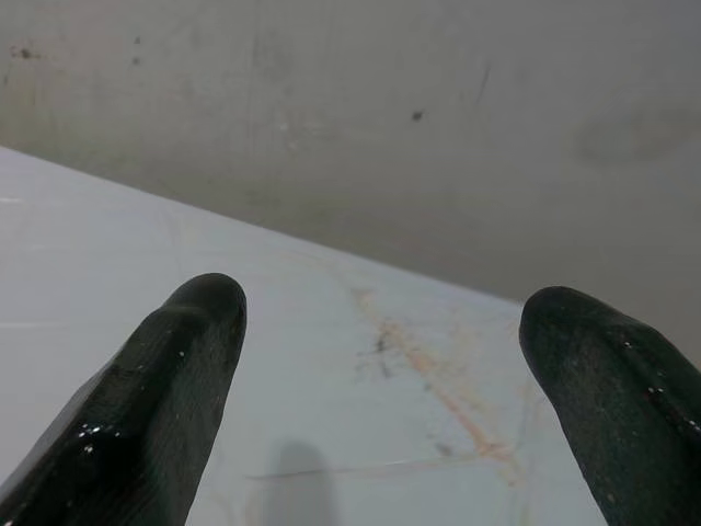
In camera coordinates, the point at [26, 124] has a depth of 82.6 cm.
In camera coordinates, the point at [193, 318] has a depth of 7.6 cm.
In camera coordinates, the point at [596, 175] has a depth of 37.0 cm.
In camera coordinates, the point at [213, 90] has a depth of 53.5 cm.
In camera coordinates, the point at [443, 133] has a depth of 41.7 cm.
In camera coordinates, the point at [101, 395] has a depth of 5.9 cm.
